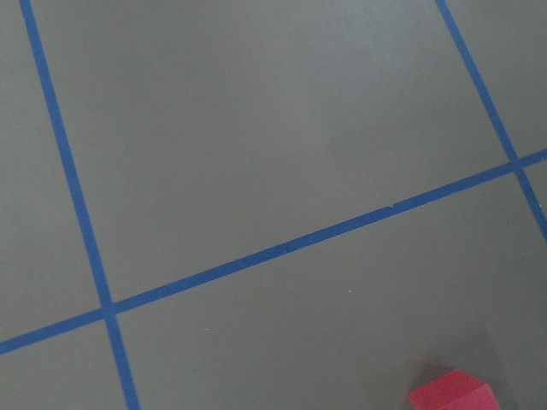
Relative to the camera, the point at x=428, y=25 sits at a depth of 41 centimeters.
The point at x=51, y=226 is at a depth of 36 centimeters.
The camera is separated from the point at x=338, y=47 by 40 centimeters.
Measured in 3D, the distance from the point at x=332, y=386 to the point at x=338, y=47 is 32 centimeters.
